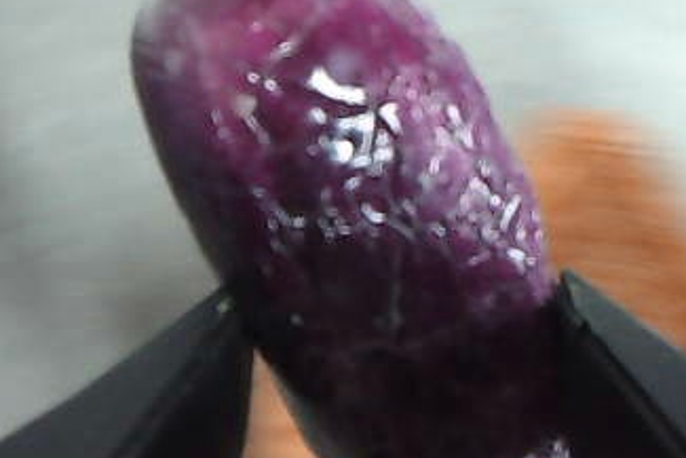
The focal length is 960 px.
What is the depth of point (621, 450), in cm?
10.1
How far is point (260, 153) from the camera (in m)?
0.10
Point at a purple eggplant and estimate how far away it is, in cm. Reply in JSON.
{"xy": [353, 188], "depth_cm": 10.4}
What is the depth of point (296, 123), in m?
0.10
